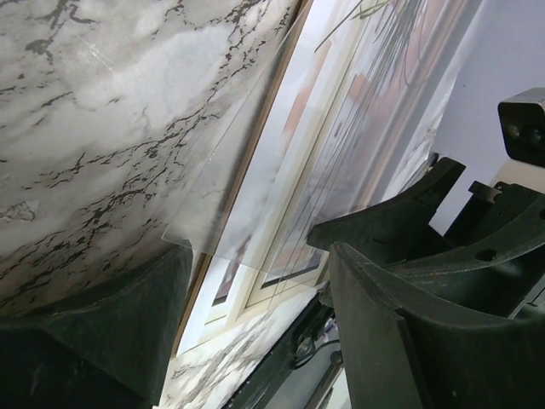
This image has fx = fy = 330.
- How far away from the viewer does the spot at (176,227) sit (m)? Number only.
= 0.141
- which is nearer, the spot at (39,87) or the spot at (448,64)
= spot at (39,87)
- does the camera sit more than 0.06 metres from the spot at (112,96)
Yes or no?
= Yes
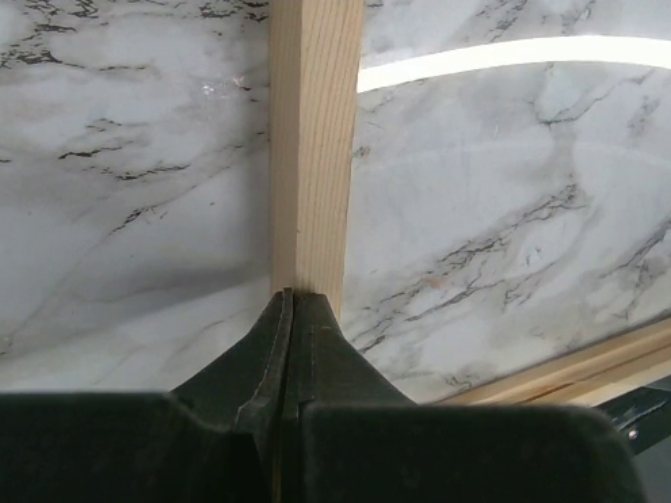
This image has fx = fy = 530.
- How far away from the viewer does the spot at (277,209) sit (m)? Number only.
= 0.146
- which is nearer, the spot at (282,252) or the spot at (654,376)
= spot at (282,252)
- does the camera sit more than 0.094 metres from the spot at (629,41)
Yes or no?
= Yes
